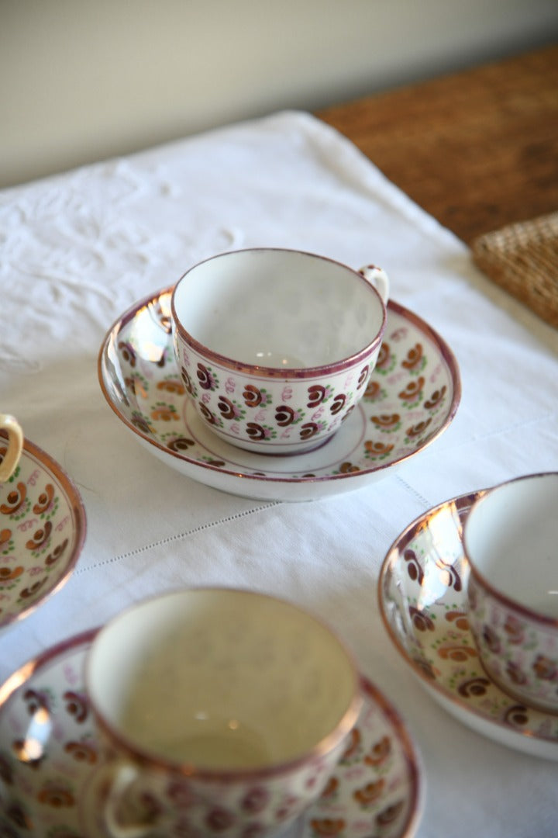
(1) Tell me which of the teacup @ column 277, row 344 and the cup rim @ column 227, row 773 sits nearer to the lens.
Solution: the cup rim
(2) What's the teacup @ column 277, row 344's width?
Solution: 8.6 centimeters
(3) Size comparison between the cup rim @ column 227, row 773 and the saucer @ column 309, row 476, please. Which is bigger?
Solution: the saucer
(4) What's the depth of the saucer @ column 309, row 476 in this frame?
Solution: 54.4 centimeters
